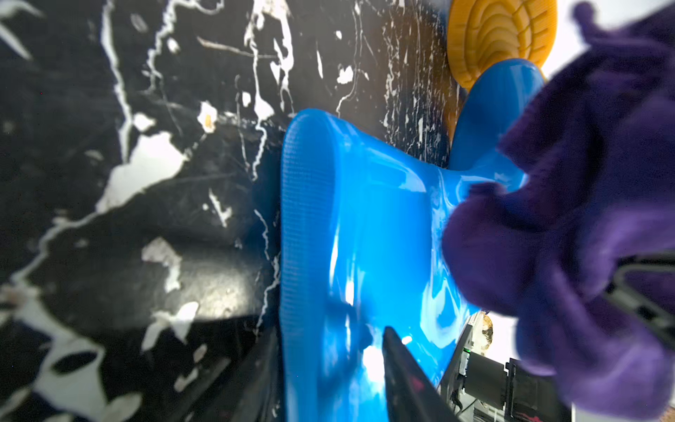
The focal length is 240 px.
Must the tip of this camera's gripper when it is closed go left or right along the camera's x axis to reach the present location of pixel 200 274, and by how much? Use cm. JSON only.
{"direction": "left", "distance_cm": 4.1}

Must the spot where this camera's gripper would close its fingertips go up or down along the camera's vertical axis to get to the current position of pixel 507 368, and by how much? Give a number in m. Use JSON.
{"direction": "down", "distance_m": 0.187}

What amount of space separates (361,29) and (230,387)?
0.160m

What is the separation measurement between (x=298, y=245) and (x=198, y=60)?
2.45 inches

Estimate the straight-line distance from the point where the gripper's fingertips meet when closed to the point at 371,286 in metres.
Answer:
0.026

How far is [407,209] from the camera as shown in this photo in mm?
121

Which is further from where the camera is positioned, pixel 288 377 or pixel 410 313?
pixel 410 313

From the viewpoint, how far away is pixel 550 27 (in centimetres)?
20.2

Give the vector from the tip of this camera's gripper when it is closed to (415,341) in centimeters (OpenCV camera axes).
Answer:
(4.8, 2.0, 3.6)

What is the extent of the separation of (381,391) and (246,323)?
0.215ft

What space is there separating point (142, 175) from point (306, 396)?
0.084 metres

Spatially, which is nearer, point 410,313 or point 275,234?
point 275,234

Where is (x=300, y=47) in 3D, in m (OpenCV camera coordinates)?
(-0.012, -0.062, 0.098)

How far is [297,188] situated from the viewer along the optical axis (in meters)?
0.085

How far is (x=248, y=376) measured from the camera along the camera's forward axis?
7.0 centimetres

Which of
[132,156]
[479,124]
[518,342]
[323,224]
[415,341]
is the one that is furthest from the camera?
[479,124]

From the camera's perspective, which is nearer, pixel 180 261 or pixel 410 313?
pixel 180 261

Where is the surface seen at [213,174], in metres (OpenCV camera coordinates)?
(-0.037, -0.010, 0.075)

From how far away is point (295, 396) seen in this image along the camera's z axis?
0.085m

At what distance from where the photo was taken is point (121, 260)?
0.059 m

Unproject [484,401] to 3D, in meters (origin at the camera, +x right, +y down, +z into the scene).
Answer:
(0.244, 0.287, 0.371)

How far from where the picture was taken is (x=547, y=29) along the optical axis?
8.05 inches

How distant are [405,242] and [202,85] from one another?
0.346 feet

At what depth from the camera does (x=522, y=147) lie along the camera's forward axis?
12.3 centimetres

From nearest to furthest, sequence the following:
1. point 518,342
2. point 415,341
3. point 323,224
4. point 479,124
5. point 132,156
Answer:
point 132,156 < point 323,224 < point 518,342 < point 415,341 < point 479,124

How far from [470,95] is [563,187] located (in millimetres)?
182

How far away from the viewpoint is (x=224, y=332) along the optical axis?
0.269ft
